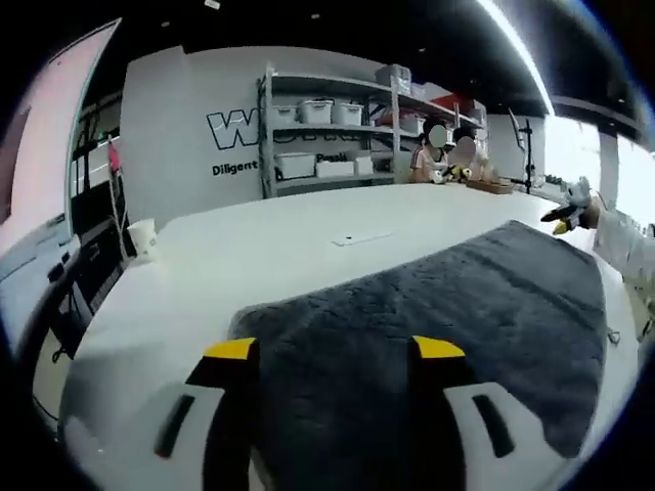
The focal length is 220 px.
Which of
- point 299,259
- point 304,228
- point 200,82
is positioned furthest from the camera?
point 200,82

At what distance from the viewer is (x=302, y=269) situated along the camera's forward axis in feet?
0.86

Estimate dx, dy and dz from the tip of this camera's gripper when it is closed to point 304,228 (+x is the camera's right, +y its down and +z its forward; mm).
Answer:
(-48, -82, 274)

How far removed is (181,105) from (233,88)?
0.56 meters

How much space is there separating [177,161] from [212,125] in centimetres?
49.3

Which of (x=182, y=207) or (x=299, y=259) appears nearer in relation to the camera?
(x=299, y=259)

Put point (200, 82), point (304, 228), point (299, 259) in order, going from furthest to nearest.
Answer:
point (200, 82)
point (304, 228)
point (299, 259)

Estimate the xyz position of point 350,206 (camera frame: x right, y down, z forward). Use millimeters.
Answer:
(37, -79, 429)

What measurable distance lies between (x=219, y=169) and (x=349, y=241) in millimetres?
2050

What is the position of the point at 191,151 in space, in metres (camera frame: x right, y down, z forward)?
(-1.372, -0.919, 1.650)

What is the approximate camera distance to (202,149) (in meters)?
1.68

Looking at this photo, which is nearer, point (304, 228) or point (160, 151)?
point (304, 228)

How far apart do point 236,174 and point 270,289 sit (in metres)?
2.03

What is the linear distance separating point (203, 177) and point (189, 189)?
0.19 meters

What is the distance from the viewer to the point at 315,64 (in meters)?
1.53

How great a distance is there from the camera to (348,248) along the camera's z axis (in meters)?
0.27

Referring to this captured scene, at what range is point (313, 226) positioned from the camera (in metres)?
0.39

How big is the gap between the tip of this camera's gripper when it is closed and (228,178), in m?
2.16

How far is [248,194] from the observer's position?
6.665 ft

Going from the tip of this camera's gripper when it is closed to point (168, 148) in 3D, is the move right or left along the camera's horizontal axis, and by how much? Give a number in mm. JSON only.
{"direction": "left", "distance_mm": 1618}

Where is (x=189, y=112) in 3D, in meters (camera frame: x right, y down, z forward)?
(-1.391, -1.309, 1.471)

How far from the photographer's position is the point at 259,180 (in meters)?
2.02

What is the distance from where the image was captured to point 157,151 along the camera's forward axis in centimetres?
146.8

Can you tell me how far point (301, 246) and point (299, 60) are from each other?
208.8cm

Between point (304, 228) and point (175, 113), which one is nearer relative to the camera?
point (304, 228)

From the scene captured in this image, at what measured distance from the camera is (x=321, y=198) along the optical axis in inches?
22.75
